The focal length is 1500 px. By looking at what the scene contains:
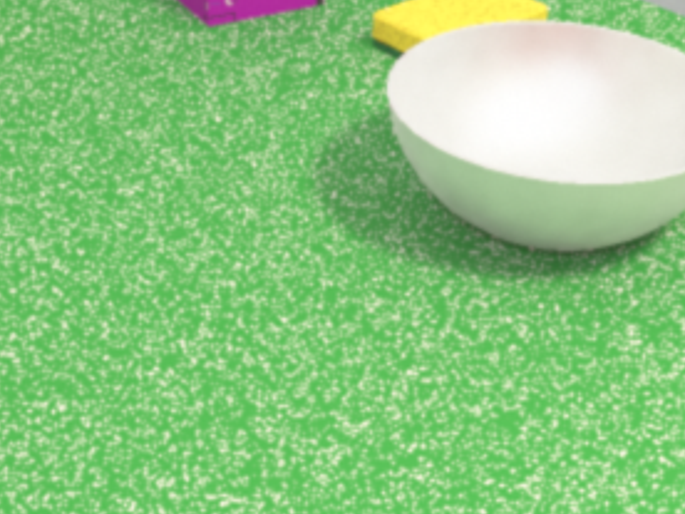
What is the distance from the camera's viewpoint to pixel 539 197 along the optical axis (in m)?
0.735

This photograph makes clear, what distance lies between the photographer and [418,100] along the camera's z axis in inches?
33.50

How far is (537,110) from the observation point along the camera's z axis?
890 mm

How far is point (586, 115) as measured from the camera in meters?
0.887

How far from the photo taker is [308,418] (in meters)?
0.683

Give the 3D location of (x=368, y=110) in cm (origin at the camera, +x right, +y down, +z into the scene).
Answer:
(1.7, -9.1, 93.7)

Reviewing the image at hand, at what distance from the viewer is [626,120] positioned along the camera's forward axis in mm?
877

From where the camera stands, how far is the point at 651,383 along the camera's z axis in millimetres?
711

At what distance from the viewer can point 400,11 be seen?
1.004 m

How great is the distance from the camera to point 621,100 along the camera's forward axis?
0.879m

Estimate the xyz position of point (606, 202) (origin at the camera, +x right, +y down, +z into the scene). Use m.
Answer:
(0.130, -0.027, 0.734)

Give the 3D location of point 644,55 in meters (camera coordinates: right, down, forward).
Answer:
(0.176, -0.117, 0.870)
